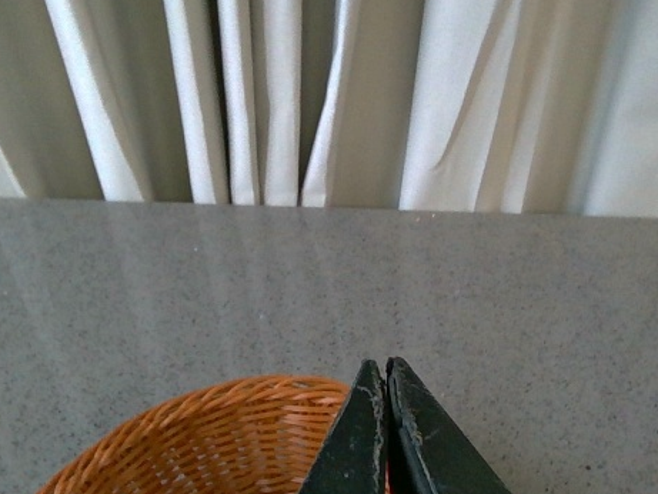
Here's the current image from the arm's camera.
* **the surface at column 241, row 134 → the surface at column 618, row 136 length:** 13 inches
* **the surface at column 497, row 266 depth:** 19 inches
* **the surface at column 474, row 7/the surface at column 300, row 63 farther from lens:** The surface at column 300, row 63
